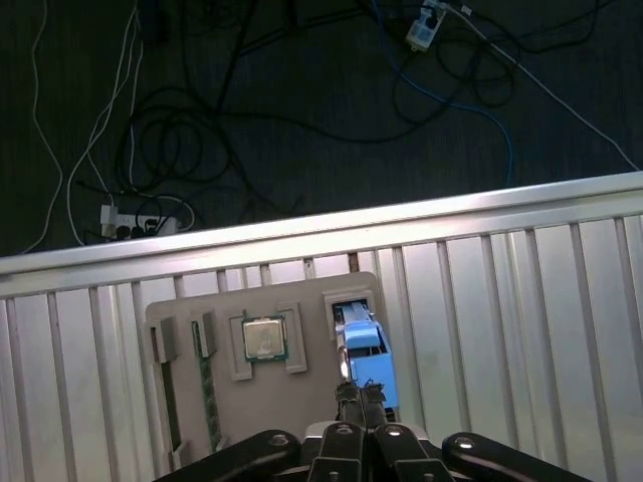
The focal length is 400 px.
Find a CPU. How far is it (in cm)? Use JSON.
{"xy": [263, 338], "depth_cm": 33.4}
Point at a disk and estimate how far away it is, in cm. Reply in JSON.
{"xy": [364, 342], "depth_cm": 19.2}
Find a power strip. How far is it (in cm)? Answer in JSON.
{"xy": [142, 222], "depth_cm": 117.8}
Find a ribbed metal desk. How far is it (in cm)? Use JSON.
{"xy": [502, 302], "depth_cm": 34.9}
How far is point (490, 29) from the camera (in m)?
1.177
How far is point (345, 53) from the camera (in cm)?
117.9
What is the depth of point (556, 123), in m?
1.168
